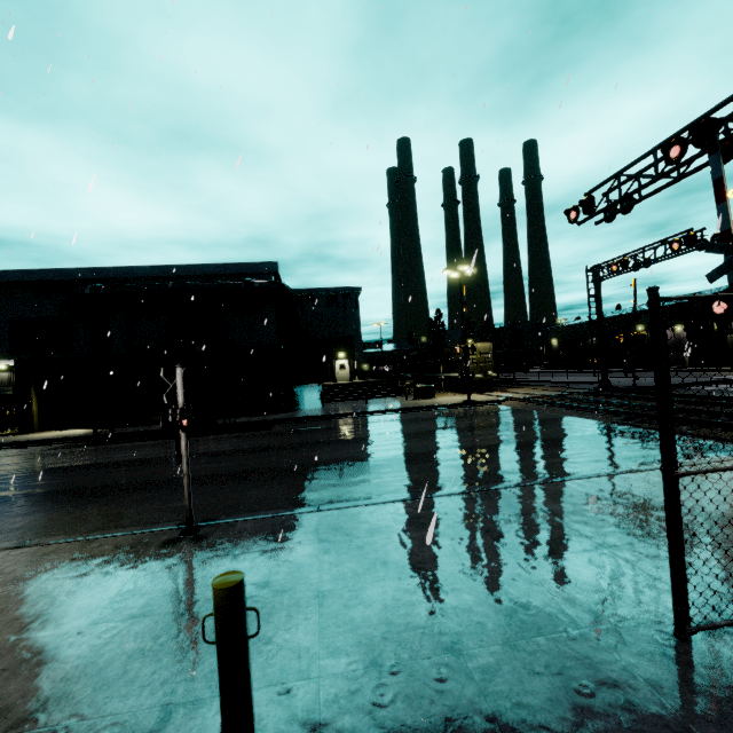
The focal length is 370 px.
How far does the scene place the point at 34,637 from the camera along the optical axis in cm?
387

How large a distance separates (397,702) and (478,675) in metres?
0.70

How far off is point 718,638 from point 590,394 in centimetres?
2286

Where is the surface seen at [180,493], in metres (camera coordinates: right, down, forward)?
(-4.82, 3.28, 9.49)

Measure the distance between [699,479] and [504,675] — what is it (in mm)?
6674

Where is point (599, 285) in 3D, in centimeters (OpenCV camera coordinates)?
(1675, -580, 2634)

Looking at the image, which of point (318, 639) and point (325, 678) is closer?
point (325, 678)

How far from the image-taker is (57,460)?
1517 centimetres

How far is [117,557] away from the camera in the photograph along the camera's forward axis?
18.3 feet

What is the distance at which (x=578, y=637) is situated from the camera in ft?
10.9

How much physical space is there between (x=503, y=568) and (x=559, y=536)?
1275mm

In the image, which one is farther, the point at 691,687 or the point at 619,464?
the point at 619,464

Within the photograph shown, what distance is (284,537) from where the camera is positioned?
5.82 m

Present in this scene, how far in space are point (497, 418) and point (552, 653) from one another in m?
15.5

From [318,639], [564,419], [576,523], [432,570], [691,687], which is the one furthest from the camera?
[564,419]

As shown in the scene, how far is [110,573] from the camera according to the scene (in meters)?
5.10

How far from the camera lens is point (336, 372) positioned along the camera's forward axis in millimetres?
41062

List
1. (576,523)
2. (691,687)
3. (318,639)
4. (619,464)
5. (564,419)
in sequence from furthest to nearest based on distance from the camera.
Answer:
(564,419), (619,464), (576,523), (318,639), (691,687)

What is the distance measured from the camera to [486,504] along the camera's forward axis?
21.6 feet

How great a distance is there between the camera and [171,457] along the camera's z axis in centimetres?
1418

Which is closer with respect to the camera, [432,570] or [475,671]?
[475,671]

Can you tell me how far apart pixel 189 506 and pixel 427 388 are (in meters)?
22.9

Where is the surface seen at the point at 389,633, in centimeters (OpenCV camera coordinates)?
(23, 259, 354)
